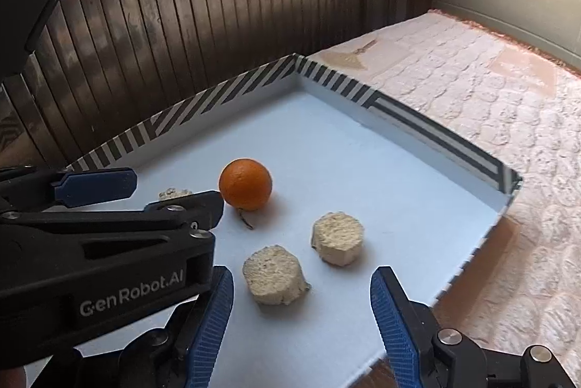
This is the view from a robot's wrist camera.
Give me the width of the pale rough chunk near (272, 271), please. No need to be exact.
It measures about 3 cm.

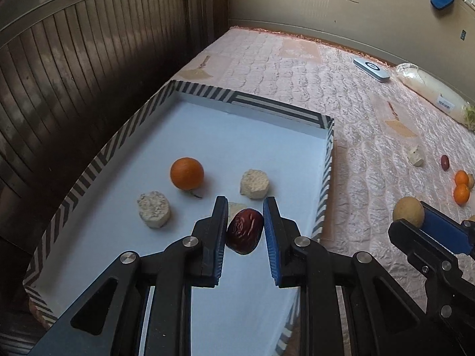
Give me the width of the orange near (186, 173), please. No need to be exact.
It measures about 3 cm.

